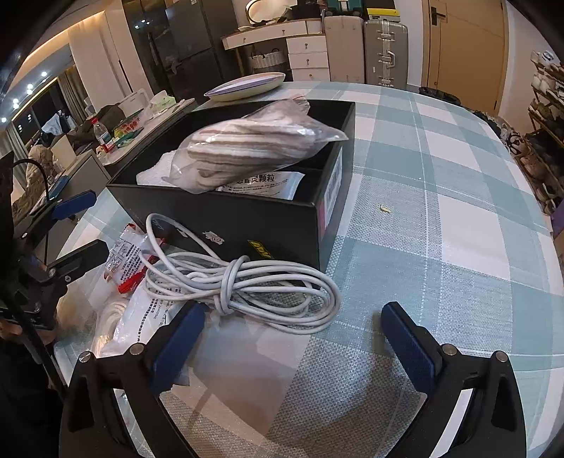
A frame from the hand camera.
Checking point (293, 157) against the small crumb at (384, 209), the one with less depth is point (293, 157).
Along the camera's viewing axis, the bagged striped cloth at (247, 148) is 7.4 cm out.
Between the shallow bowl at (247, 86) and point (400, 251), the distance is 43.1 cm.
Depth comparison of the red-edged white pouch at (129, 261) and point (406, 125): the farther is point (406, 125).
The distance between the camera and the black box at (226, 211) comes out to 9.9 cm.
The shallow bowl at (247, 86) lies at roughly 35.6 cm from the camera.
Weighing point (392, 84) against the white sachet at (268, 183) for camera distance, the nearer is the white sachet at (268, 183).
